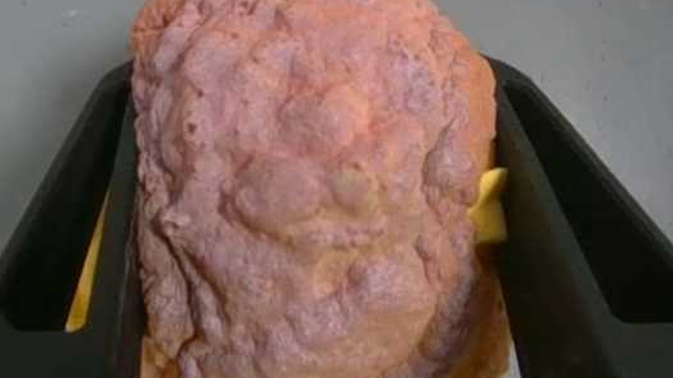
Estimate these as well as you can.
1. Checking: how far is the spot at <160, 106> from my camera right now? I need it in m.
0.099 m.
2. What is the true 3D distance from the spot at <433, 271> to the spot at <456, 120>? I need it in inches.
Straight line: 0.7 in.
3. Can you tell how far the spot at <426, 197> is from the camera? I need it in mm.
About 100 mm from the camera.
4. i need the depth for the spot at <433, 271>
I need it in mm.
Looks like 100 mm.
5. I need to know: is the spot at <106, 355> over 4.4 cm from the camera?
Yes
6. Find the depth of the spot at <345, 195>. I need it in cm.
Estimated at 9.2 cm.
